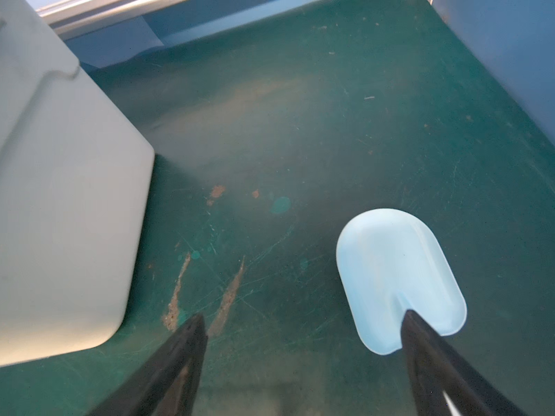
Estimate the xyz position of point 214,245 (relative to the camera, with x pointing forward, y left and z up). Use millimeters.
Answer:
(217, 55, -30)

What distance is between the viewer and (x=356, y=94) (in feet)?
0.800

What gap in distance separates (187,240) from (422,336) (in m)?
0.199

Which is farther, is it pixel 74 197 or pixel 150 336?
pixel 150 336

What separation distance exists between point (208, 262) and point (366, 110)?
0.208 m

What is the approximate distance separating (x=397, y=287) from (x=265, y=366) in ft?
0.346

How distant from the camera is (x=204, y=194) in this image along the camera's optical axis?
0.796 ft

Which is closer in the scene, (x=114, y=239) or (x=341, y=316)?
(x=341, y=316)

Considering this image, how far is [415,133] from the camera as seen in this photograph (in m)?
0.207

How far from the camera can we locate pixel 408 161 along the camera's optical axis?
0.653 ft

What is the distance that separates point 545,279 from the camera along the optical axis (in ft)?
0.472

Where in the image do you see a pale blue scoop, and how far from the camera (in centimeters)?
(395, 266), 16.5 centimeters

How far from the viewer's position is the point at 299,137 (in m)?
0.240

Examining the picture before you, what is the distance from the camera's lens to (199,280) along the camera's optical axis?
0.685 feet

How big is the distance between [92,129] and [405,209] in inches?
10.23

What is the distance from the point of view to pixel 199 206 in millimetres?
238

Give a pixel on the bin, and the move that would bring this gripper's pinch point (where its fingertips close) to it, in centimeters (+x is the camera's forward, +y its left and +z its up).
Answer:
[42,216], offset (5.8, 14.9, 3.9)

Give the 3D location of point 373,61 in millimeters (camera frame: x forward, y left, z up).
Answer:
(256, -114, 163)

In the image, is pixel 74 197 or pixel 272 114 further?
pixel 272 114
